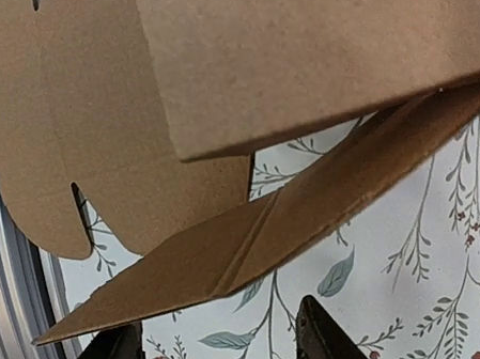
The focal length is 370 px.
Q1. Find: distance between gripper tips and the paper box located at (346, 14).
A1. The gap is 8.3 cm.

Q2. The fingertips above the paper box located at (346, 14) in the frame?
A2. No.

